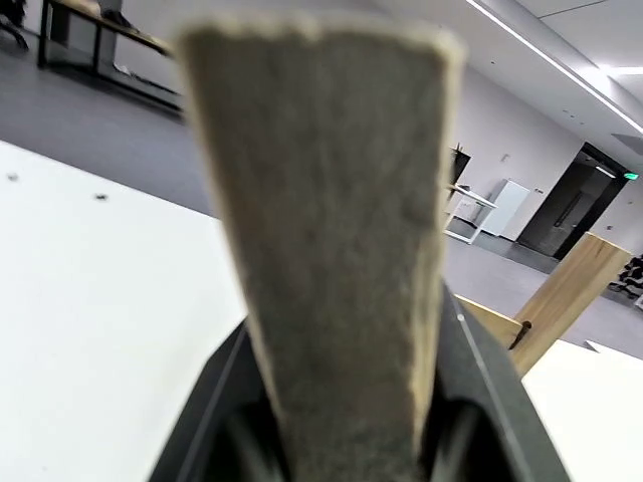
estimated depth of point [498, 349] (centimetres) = 6.3
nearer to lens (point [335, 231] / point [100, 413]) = point [335, 231]
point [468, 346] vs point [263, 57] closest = point [263, 57]
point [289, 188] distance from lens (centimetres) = 4.3
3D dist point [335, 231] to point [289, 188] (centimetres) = 0.9
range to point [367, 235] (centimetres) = 4.5
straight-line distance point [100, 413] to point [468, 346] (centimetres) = 25.5
